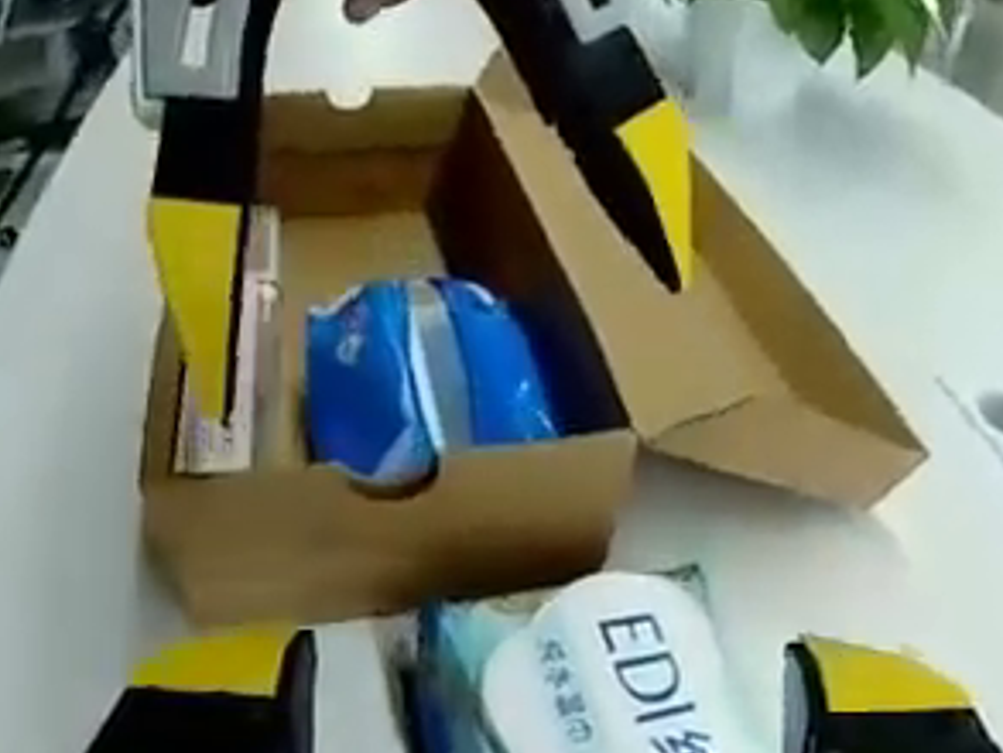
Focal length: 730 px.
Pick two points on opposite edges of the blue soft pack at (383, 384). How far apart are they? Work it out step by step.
Physical size ≈ 9.6 cm
Opposite edges: (306, 410), (527, 337)
Size in pixels = √((527 - 306)² + (410 - 337)²) = 233 px
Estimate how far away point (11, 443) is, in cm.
27.4
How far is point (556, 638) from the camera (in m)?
0.19
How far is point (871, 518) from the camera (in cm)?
31.3
